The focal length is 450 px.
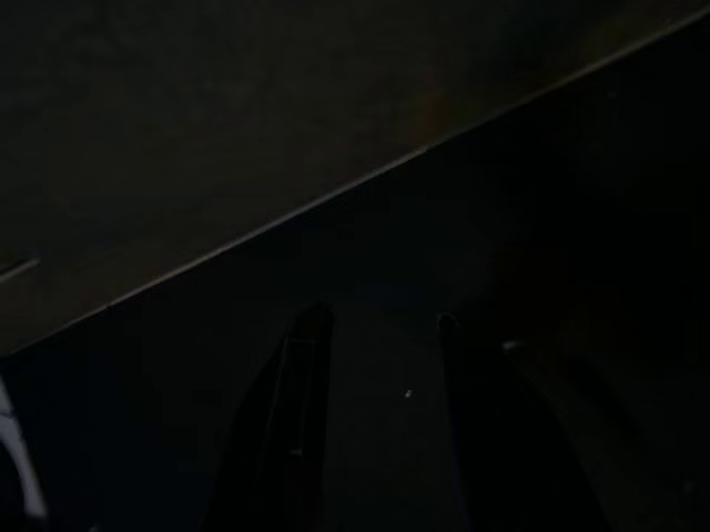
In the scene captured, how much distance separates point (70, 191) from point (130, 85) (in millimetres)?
118

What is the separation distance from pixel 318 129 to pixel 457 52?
0.421ft

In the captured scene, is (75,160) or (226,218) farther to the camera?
(226,218)

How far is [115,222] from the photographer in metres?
0.391

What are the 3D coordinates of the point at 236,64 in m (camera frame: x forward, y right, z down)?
(0.253, -0.067, -0.112)

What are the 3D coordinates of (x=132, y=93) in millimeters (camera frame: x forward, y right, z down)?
(239, -119, -90)

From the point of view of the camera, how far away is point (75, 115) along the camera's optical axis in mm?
237

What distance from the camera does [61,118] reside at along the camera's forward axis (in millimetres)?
234

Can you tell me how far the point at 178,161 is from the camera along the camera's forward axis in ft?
1.089

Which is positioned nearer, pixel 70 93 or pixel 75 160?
pixel 70 93

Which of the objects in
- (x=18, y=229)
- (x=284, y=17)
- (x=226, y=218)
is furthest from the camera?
(x=226, y=218)

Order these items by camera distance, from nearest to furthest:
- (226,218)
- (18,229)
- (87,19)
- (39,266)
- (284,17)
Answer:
1. (87,19)
2. (284,17)
3. (18,229)
4. (39,266)
5. (226,218)

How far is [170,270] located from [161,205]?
28.6 centimetres

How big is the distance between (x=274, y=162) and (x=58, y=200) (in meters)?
0.175

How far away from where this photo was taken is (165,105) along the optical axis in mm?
261

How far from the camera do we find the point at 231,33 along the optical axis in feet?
0.747

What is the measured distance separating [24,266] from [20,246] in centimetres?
5.2

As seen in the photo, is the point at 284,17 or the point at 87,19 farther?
the point at 284,17

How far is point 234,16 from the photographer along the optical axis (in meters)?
0.217

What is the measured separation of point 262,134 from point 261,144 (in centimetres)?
1.7

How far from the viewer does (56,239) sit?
1.224 feet

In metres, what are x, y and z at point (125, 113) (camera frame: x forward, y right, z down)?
(0.252, -0.129, -0.084)

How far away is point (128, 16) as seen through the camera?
0.192 m
